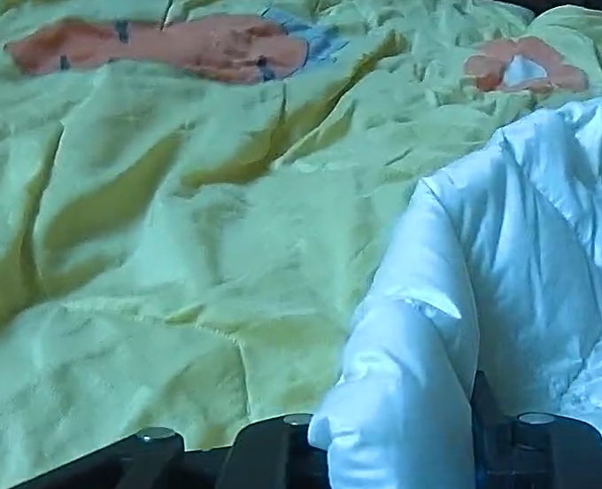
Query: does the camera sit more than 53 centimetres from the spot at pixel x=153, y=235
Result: Nope.
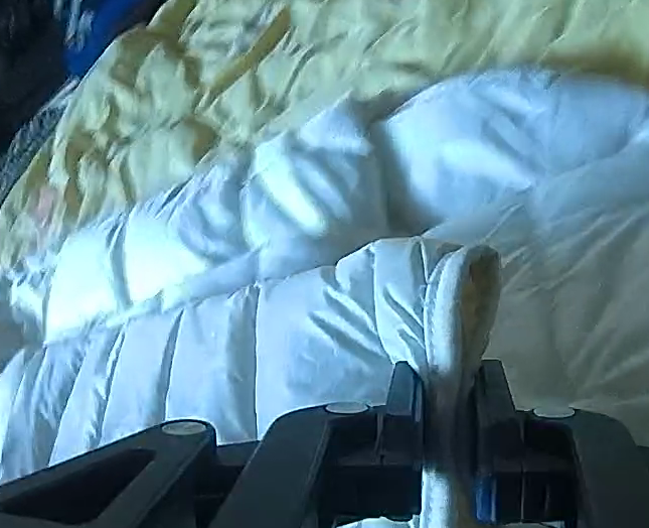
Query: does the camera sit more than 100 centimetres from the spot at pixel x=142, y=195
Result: Nope.
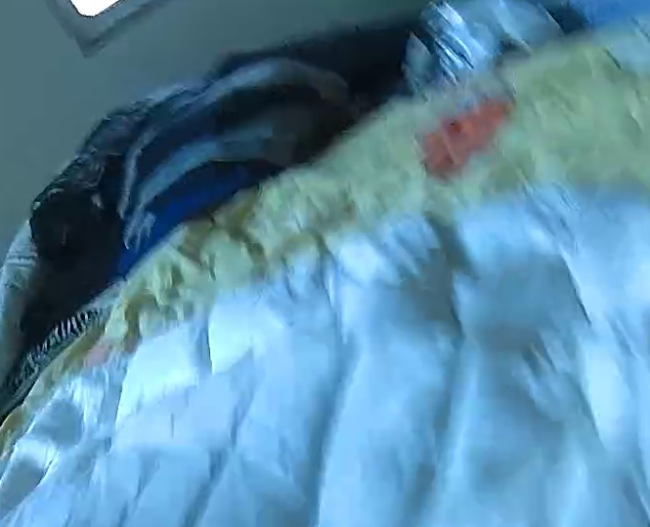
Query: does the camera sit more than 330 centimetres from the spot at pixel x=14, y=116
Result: Nope.
